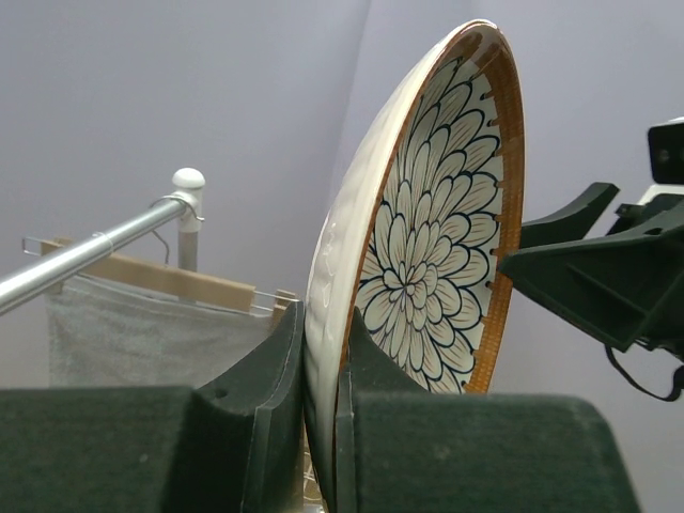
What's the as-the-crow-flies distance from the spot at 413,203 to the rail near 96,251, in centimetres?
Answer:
They're about 23.1 cm apart.
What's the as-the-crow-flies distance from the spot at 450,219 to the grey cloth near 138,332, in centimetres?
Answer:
They're about 37.6 cm apart.
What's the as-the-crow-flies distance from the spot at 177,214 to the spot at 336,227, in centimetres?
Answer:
They're about 33.9 cm apart.
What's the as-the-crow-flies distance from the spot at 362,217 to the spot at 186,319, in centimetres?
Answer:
They're about 39.6 cm apart.
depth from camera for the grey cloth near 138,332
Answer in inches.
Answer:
Roughly 18.0 in from the viewpoint.
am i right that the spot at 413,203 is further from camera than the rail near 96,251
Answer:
no
